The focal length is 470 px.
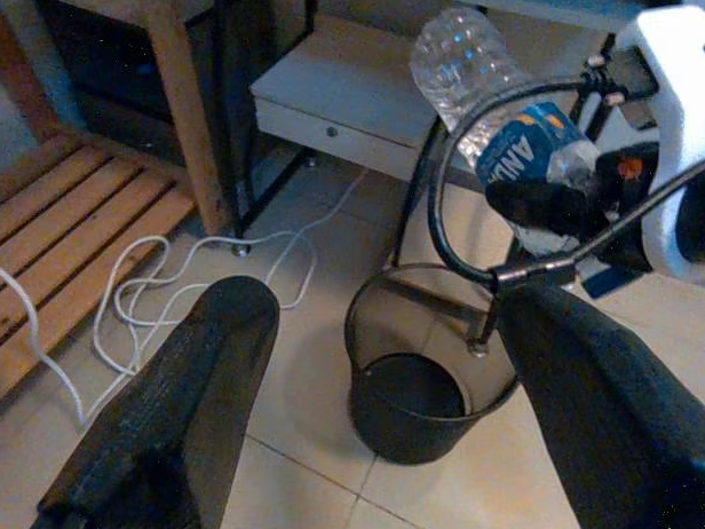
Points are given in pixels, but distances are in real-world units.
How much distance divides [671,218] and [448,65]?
167 millimetres

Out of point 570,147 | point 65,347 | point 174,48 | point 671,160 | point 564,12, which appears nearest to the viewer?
point 671,160

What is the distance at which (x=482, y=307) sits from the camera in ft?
2.832

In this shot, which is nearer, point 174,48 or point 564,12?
point 564,12

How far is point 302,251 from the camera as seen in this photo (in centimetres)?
101.4

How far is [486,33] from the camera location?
28.1 cm

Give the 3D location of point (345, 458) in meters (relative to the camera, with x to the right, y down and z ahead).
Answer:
(-0.013, 0.328, 0.783)

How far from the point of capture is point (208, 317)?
0.255 feet

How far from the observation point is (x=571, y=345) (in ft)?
0.246

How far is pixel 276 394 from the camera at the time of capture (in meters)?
0.840

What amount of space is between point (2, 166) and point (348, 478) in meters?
0.952

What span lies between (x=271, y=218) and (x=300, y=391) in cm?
41.2

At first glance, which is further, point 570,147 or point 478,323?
point 478,323

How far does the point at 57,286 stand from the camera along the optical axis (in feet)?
2.668

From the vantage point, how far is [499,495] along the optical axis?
75.3 centimetres

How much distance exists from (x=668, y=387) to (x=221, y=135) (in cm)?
85.5

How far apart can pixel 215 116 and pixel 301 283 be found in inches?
14.27

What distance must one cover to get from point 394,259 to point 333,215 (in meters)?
0.229

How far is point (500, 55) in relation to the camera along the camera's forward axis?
0.280 metres

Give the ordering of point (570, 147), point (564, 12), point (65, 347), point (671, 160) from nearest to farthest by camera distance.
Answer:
point (671, 160)
point (570, 147)
point (564, 12)
point (65, 347)

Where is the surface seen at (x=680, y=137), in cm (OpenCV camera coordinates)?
(12.0, -4.6, 16.8)

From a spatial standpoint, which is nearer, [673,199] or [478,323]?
[673,199]

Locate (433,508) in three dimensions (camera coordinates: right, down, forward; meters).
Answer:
(0.129, 0.392, 0.741)
